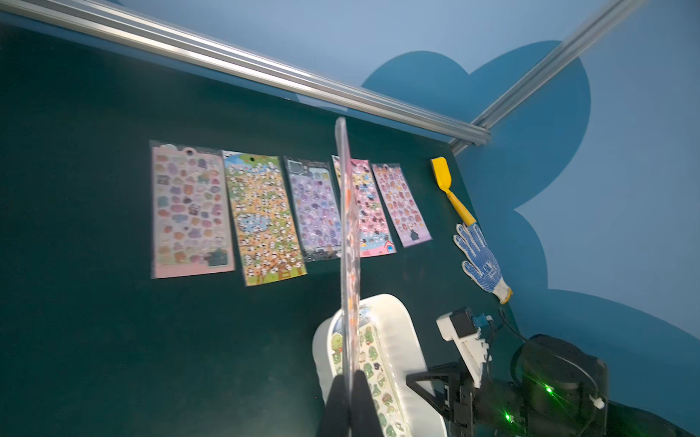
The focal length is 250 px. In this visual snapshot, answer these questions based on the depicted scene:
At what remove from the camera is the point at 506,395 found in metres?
0.301

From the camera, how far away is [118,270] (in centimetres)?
29.7

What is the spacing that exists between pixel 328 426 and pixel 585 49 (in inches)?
34.43

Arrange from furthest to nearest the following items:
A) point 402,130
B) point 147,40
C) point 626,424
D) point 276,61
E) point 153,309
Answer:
point 402,130 > point 276,61 > point 147,40 > point 153,309 > point 626,424

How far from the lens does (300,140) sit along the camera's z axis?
1.665ft

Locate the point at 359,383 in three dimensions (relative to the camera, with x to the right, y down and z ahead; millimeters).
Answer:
(3, 53, 83)

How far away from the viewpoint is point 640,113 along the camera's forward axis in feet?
1.721

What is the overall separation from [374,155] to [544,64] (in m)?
0.490

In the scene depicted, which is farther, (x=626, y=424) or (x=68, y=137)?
(x=68, y=137)

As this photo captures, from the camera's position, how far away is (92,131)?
1.111 feet

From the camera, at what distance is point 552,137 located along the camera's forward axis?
636mm

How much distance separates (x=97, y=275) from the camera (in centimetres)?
28.6

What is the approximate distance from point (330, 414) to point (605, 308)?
2.462ft

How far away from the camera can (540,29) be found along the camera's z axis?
57.5cm

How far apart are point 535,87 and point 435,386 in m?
0.723

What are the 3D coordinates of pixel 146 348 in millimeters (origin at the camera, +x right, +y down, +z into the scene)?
(-237, 142, 282)

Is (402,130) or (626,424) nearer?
(626,424)

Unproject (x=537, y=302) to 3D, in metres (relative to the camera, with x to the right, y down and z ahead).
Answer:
(0.484, 0.203, 0.635)

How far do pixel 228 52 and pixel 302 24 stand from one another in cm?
14.0

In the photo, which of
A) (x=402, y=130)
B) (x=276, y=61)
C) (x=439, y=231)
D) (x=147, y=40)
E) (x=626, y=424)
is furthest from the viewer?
(x=402, y=130)

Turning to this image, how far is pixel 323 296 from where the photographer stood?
40.9 centimetres

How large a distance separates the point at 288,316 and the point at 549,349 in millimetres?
332
